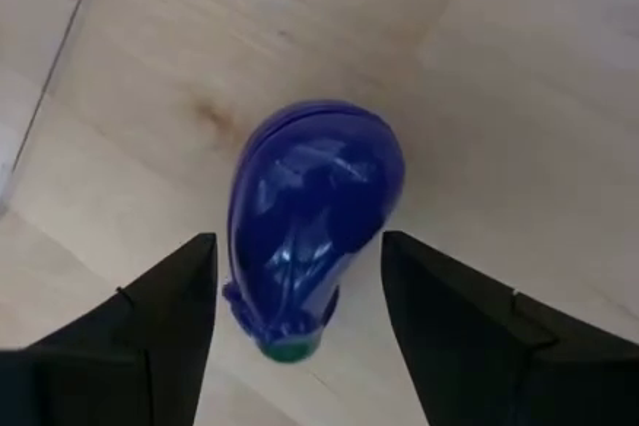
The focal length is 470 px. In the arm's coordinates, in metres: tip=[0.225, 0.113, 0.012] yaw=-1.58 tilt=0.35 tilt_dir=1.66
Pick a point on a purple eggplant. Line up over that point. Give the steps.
Purple eggplant: pixel (312, 203)
Where the gripper would land: (299, 251)
Error right in the picture ≈ 0.003 m
Error up in the picture ≈ 0.015 m
Picture right, in the arm's axes = (cos(yaw), sin(yaw)) = (cos(-1.58), sin(-1.58)) = (-0.009, -1.000)
Picture up, in the arm's axes = (-sin(yaw), cos(yaw)) = (1.000, -0.009)
Move = error right × picture right + error up × picture up = 0.003 × (-0.009, -1.000) + 0.015 × (1.000, -0.009) = (0.015, -0.003) m
Target = tip + move = (0.225, 0.113) + (0.015, -0.003) = (0.240, 0.110) m
Distance to move = √(0.015² + (-0.003)²) = 0.015 m
Lined up before moving (within 0.02 m)? 0.015 < 0.02, so yes
